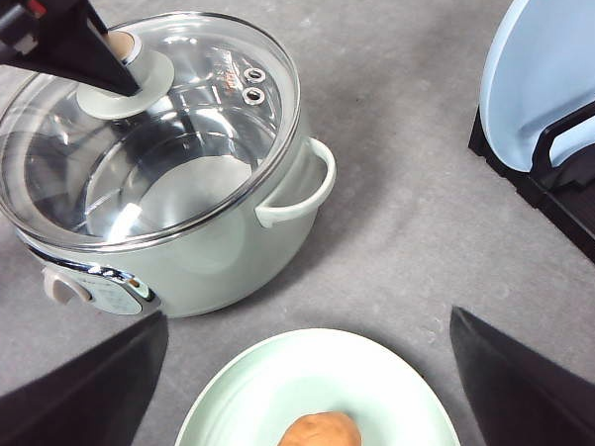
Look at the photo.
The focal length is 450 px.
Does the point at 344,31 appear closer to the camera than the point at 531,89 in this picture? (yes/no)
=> no
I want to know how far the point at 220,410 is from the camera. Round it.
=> about 0.34m
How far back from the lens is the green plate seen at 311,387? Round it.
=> about 0.35m
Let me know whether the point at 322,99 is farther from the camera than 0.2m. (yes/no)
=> yes
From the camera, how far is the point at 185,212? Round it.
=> about 0.42m
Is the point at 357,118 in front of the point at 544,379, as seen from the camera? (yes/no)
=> no
